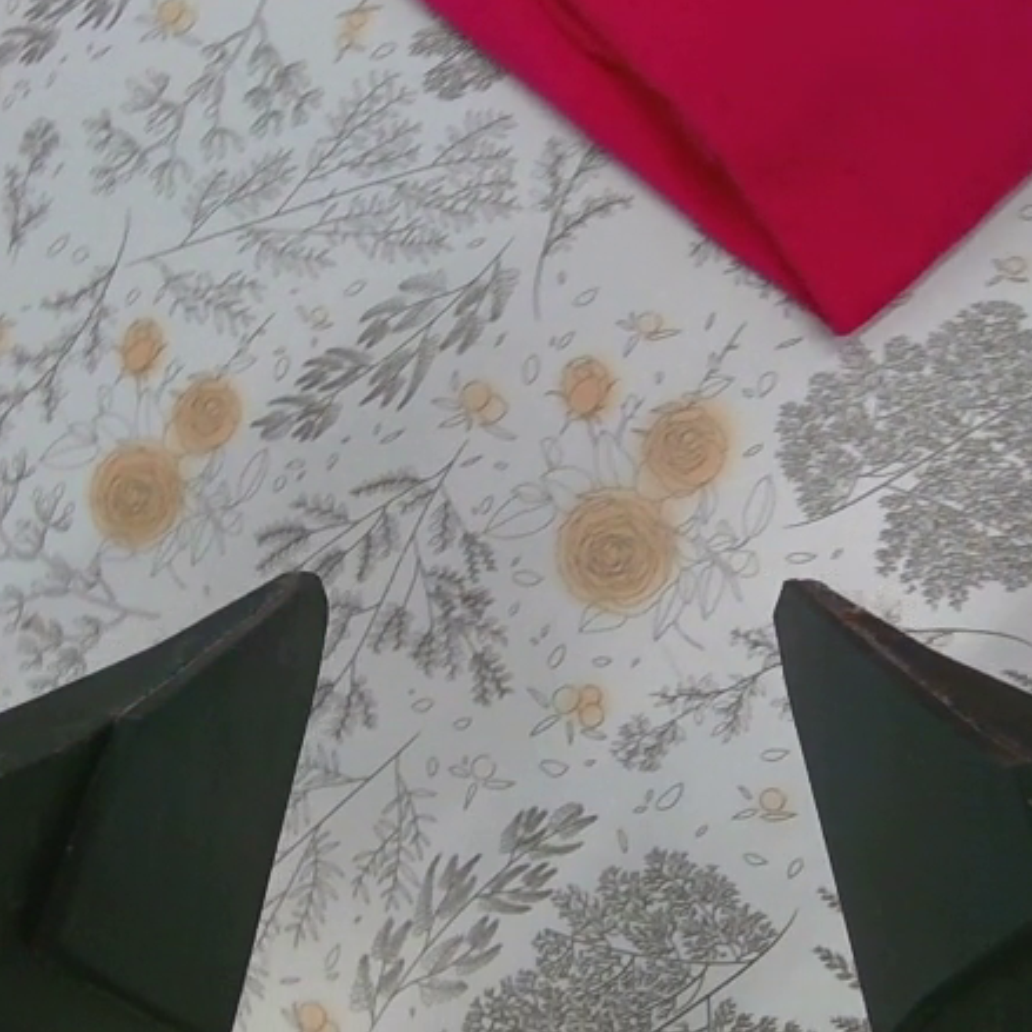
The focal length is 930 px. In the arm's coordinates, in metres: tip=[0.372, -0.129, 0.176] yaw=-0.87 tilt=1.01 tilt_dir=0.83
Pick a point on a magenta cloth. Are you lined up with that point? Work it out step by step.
Magenta cloth: at (835, 88)
Spot straight below the gripper: (648, 598)
Offset right in the image ≈ 0.061 m
Offset up in the image ≈ 0.154 m
Image right, in the arm's axes = (cos(yaw), sin(yaw)) = (cos(-0.87), sin(-0.87)) = (0.645, -0.764)
Image up, in the arm's axes = (-sin(yaw), cos(yaw)) = (0.764, 0.645)
Move = offset right × image right + offset up × image up = 0.061 × (0.645, -0.764) + 0.154 × (0.764, 0.645) = (0.157, 0.053) m
Goal = tip + move = (0.372, -0.129) + (0.157, 0.053) = (0.529, -0.076) m
Length of the move = √(0.157² + 0.053²) = 0.166 m
Lined up (within 0.02 m)? 0.166 ≥ 0.02, so no
